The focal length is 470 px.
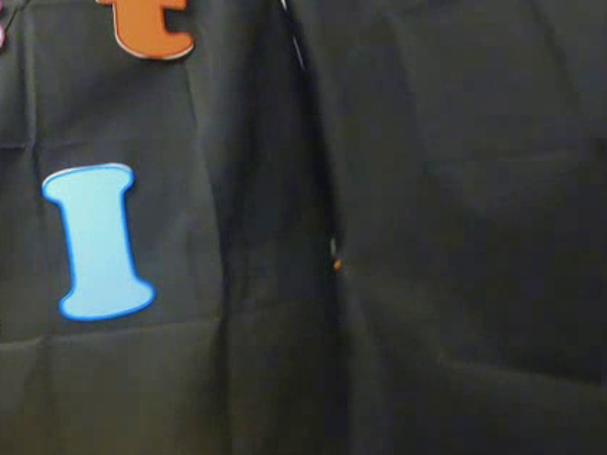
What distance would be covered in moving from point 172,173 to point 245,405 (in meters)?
0.532

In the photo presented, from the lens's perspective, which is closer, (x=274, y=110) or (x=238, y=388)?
(x=238, y=388)

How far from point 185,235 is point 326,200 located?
1.109 feet

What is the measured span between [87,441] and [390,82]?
0.981m

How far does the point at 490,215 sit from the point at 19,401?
0.891 meters

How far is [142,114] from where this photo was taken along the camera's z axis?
2.999 ft

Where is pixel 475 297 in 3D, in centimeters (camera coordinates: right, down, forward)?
(31.1, 11.4, 80.8)

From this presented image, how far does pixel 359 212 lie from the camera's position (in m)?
1.008

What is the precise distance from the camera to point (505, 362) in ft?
2.450

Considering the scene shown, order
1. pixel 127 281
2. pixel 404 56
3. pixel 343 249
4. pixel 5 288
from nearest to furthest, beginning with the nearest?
pixel 5 288 → pixel 127 281 → pixel 404 56 → pixel 343 249

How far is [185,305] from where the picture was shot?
2.753ft

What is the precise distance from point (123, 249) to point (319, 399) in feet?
1.752

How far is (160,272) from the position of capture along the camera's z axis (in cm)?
83.3

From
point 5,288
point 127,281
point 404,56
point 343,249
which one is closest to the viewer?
point 5,288

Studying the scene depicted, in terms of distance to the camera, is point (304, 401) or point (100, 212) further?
point (304, 401)

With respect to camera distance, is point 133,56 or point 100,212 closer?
point 100,212

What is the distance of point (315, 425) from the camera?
93.6 cm

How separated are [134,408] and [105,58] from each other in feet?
2.685

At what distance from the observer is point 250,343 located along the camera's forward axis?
89.0cm

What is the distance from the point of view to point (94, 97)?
0.874 m

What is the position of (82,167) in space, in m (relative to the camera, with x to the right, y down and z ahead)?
(-0.392, -0.143, 0.818)

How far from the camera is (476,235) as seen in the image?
813 mm

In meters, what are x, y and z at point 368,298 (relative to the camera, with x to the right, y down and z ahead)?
(0.137, 0.157, 0.979)
